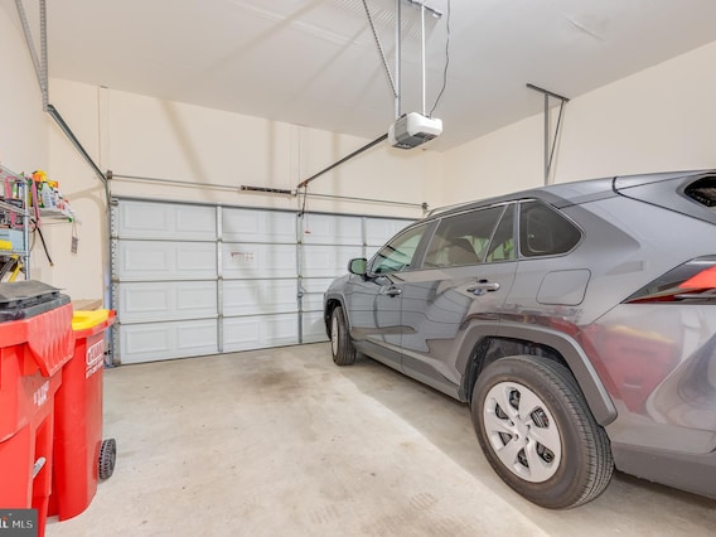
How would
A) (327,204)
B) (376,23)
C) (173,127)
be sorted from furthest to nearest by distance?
(327,204) > (173,127) > (376,23)

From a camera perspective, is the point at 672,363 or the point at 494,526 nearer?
the point at 672,363

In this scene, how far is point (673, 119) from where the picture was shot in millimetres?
3522

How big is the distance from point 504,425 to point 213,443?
194 centimetres

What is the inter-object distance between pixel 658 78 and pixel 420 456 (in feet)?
15.5

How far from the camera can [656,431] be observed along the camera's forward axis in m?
1.24

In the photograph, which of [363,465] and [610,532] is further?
[363,465]

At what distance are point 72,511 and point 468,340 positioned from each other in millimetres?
2274

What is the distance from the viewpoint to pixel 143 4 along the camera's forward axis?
2.84m

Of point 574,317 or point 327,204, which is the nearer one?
point 574,317

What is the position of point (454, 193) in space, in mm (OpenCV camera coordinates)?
(1916, -1493, 6395)

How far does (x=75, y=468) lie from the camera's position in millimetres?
1569

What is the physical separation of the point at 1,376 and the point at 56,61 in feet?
14.5

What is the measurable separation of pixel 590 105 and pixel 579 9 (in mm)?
1703

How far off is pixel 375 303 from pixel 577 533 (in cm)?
205

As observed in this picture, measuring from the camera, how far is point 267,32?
10.6 feet

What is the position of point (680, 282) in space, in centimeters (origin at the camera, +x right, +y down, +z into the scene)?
(117, 5, 118)

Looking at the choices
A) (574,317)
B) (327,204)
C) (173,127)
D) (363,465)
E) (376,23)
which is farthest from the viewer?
(327,204)

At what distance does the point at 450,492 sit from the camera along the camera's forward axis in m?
1.76

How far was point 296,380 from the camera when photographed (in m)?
3.56

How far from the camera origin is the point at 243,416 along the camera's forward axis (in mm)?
2678

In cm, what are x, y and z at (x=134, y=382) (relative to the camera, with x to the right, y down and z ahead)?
(-249, 127, 353)

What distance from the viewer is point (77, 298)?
4132 millimetres
